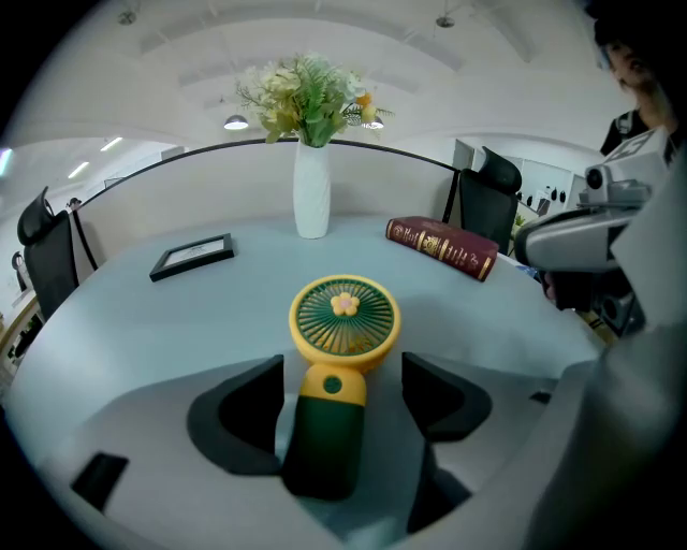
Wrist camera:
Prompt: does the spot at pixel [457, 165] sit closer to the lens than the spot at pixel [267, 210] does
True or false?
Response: false

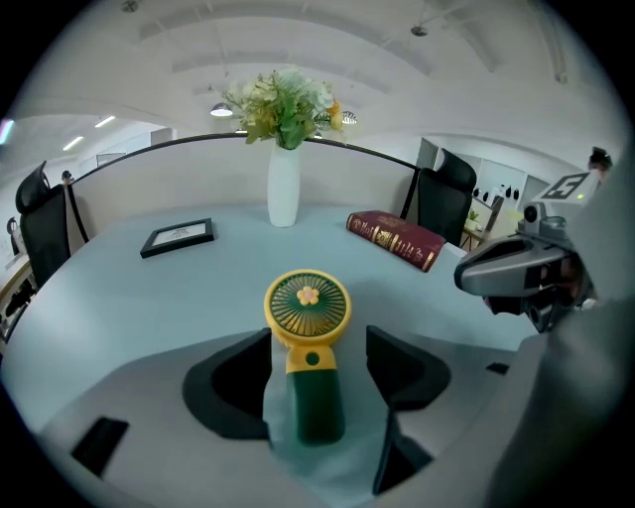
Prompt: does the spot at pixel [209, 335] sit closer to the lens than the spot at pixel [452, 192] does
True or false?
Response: true

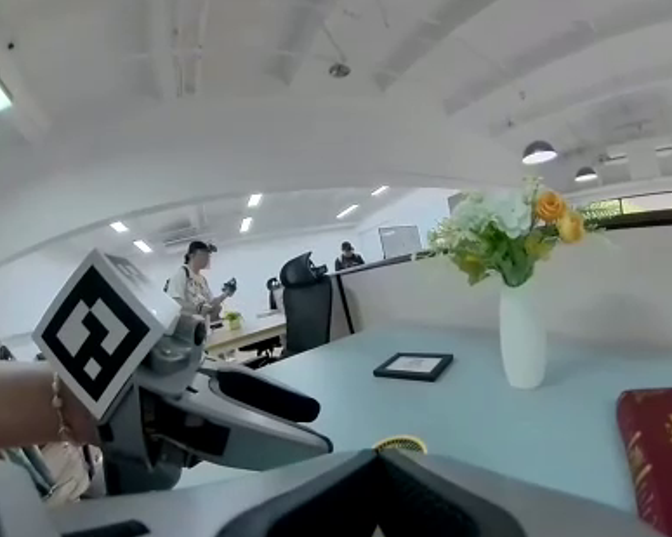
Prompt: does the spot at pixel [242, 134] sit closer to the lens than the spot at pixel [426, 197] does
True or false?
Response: true

